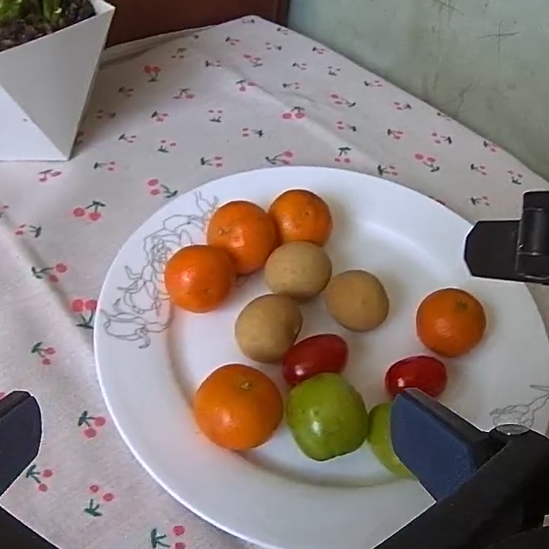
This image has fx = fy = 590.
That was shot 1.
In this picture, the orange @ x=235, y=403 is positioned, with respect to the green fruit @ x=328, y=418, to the left.
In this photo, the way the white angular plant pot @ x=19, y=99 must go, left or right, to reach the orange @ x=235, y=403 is right.
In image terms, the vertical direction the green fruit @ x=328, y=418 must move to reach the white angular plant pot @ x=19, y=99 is up.
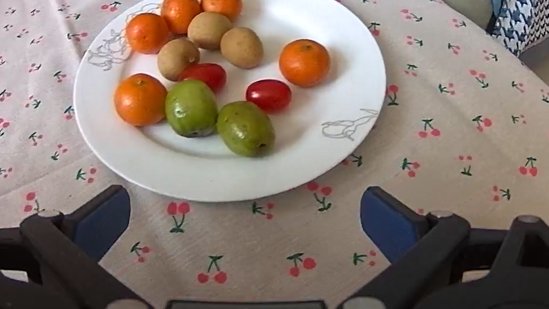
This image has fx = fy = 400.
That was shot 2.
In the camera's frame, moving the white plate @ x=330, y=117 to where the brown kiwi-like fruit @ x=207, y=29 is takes 7.5 centimeters left, 5.7 centimeters up and 3.7 centimeters forward.
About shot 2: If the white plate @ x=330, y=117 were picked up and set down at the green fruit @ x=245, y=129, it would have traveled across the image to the left.
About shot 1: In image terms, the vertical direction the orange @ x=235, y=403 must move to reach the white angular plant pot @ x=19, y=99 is up.
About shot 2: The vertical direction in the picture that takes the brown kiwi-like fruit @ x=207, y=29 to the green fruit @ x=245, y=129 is down.
